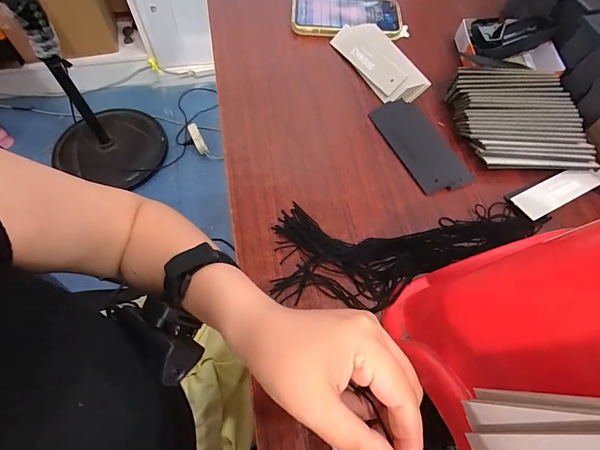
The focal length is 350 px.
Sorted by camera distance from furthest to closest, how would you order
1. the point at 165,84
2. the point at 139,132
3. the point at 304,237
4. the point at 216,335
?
1. the point at 165,84
2. the point at 139,132
3. the point at 216,335
4. the point at 304,237

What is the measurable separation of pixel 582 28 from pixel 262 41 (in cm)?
40.1

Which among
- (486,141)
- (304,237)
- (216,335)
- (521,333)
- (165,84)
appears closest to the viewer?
(521,333)

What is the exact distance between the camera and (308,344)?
0.175 meters

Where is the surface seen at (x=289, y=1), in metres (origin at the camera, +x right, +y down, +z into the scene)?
(-0.016, -0.331, 0.513)

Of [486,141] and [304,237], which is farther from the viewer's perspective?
[486,141]

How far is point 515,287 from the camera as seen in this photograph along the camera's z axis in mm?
197

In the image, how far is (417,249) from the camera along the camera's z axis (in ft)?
1.108

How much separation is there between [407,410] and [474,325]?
86mm

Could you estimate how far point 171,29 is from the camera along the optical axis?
1.370 metres

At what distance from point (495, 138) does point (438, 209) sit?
11.3cm

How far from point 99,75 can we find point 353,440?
1.700 m

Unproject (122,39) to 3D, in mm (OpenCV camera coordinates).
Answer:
(-750, -783, 1463)

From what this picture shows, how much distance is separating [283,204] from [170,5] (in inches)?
50.68

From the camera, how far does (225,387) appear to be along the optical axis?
0.434 m

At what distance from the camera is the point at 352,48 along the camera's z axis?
0.458 meters

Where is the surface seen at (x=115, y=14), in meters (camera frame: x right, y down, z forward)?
(-0.781, -0.893, 1.470)

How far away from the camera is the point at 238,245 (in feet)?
1.135

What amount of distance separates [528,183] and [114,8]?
1708 millimetres

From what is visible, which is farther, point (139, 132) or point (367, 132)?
point (139, 132)

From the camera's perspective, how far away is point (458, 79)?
40.5cm

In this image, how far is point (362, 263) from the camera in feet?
1.077

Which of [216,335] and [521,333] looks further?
[216,335]
